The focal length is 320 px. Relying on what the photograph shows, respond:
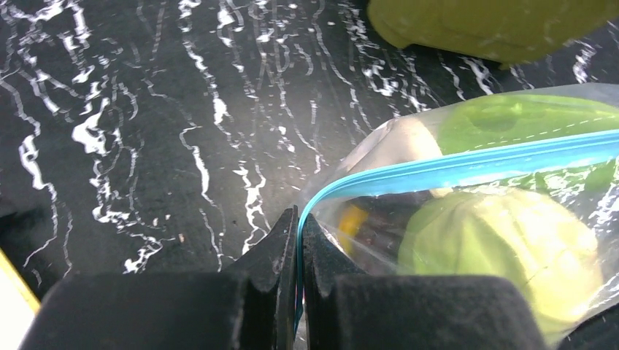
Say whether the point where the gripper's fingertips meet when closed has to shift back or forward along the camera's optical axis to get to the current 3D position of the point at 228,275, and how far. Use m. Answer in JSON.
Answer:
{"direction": "back", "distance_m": 0.108}

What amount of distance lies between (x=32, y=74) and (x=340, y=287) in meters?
0.394

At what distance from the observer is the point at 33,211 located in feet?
0.923

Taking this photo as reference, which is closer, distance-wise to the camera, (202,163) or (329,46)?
(202,163)

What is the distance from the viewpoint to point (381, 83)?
36.7 cm

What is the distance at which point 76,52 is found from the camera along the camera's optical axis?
0.314 m

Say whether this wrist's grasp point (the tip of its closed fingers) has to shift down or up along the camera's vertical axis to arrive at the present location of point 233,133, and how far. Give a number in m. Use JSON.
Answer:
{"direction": "up", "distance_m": 0.065}

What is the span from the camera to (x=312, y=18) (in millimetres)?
367

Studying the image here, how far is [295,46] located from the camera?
14.04 inches

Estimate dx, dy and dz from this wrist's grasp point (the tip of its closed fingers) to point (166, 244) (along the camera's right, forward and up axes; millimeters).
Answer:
(-128, 146, -44)

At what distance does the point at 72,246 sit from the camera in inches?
11.09

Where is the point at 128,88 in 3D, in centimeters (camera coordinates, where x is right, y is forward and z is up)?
(-17.7, 31.6, 9.0)

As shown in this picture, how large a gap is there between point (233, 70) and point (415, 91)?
211 mm

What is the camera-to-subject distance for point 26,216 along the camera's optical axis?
0.917 ft

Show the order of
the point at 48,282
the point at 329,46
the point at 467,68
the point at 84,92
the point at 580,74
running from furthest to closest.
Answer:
the point at 580,74 > the point at 467,68 > the point at 329,46 > the point at 84,92 > the point at 48,282

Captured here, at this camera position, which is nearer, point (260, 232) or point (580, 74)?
point (260, 232)

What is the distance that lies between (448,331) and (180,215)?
0.303m

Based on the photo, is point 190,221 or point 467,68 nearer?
point 190,221

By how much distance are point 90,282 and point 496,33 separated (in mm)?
395

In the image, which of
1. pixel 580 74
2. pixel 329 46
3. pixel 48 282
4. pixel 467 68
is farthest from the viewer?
pixel 580 74

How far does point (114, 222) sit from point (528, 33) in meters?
0.447

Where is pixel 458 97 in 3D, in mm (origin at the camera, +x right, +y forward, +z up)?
(188, 381, 98)

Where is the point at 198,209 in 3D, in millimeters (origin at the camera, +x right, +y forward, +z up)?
(-102, 306, -31)

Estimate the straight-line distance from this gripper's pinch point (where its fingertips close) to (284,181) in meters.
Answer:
0.178

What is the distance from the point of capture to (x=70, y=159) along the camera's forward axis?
294 millimetres

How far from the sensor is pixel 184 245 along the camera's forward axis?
0.977 ft

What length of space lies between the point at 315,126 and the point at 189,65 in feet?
0.485
